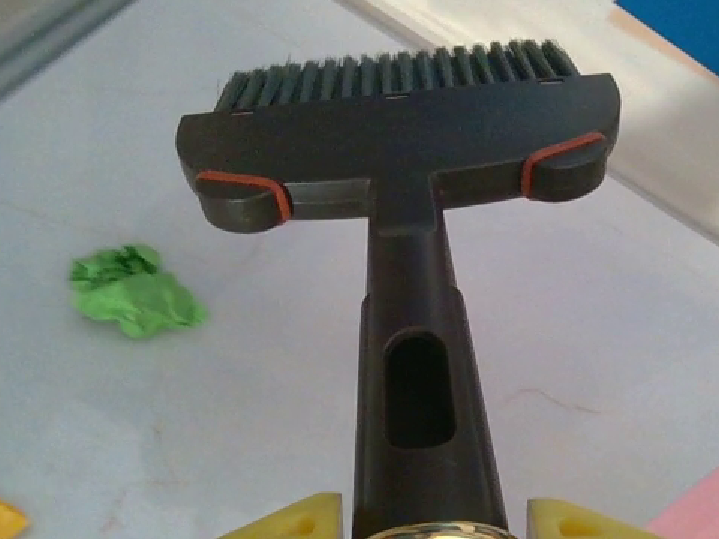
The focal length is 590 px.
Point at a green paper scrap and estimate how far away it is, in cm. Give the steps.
Pixel: (122, 285)
Opposite edges: (126, 245), (146, 336)
Size in the image = √((146 - 126)² + (336 - 245)²) = 93 px
Real size ≈ 5.6 cm
Distance = focal length × real size / size in the image = 590 × 5.6 / 93 = 35.5 cm
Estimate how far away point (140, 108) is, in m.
0.409
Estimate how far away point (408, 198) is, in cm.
15.1
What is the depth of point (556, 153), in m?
0.168
